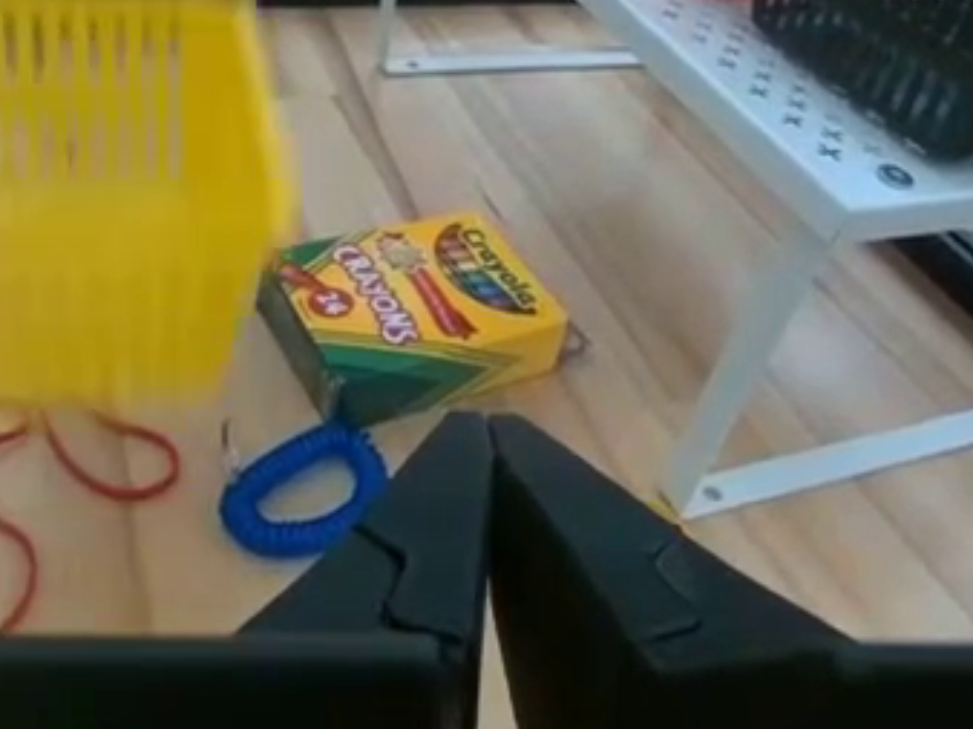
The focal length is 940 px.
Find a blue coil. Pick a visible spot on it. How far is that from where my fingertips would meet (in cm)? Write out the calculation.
Where the fingertips would meet: at (503, 453), depth ≈ 10.9 cm
Blue coil: at (286, 540), depth ≈ 28.5 cm
Forward = object depth − fingertip depth = 28.5 − 10.9 = 17.6 cm
Right of the fingertips ≈ -4.9 cm
Down from the fingertips ≈ 5.7 cm
Straight-line distance = √(forward² + right² + down²) = √(17.6² + (-4.9)² + 5.7²) = 19.1 cm
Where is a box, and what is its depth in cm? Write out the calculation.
Position in the image: (413, 321)
Opposite edges: (283, 348), (532, 277)
Size in pixels = √((532 − 283)² + (348 − 277)²) = 259 px
Real size ≈ 10.0 cm
Depth = focal length × real size ÷ size in pixels = 940 × 10.0 ÷ 259 = 36.3 cm
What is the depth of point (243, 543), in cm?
28.6
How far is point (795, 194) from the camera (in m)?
0.246
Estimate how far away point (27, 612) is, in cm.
26.2
